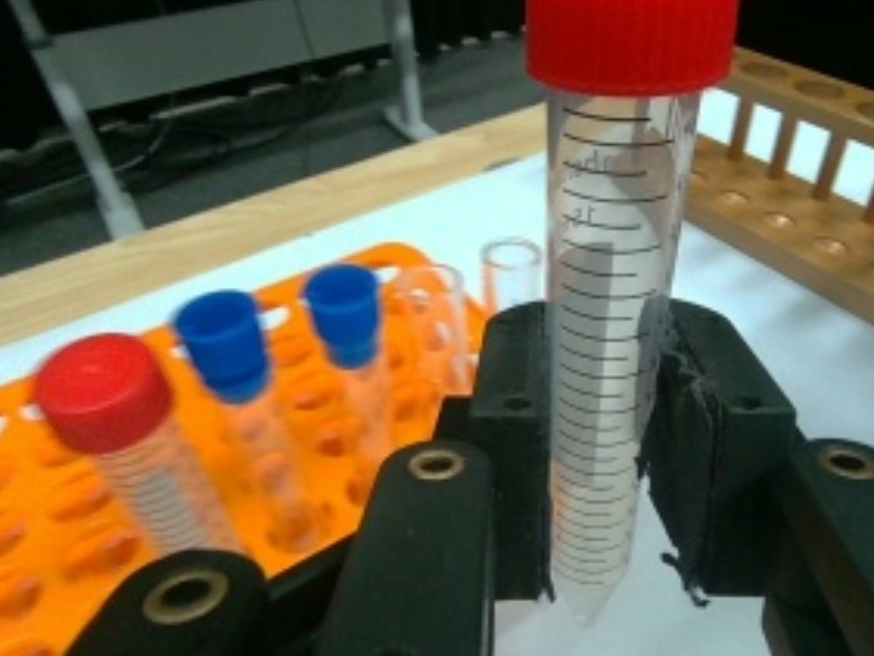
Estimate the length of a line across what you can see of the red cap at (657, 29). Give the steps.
True size ~ 1.9 cm
Opposite edges: (527, 29), (732, 29)
Size in the image = 732 - 527 = 205 px
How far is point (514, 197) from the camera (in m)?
0.398
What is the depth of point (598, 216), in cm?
6.7
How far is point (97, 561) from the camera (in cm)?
17.0
